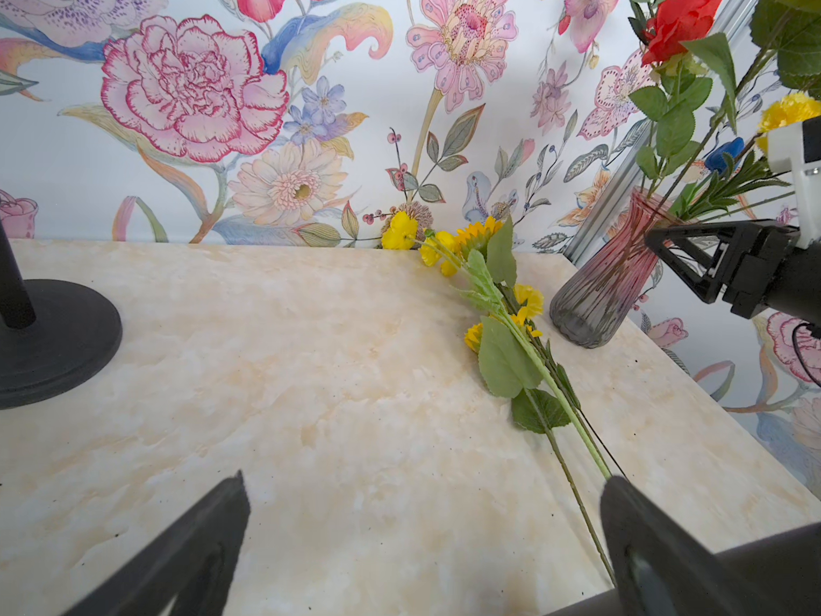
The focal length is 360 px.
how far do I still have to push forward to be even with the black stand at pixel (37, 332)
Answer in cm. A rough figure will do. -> 17
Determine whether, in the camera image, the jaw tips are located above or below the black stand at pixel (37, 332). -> below
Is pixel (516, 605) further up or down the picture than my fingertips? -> down
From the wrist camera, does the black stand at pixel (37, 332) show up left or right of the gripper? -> left
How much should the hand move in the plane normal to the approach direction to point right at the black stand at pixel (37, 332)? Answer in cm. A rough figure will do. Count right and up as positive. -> [-29, -6]
